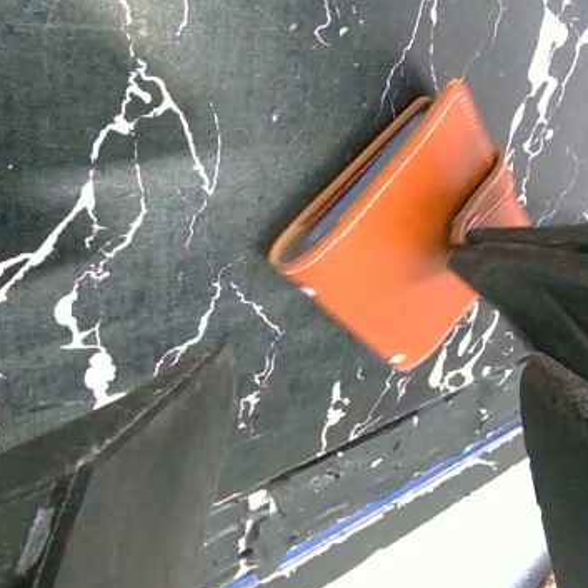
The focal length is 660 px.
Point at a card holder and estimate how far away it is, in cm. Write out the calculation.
Position in the image: (432, 180)
Opposite edges: (332, 317), (498, 151)
Apparent size = √((498 − 332)² + (317 − 151)²) = 235 px
Physical size ≈ 8.2 cm
Distance from the camera = focal length × physical size / apparent size = 660 × 8.2 / 235 = 23.0 cm
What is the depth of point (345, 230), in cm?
19.5
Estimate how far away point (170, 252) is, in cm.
17.8
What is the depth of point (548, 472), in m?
0.119
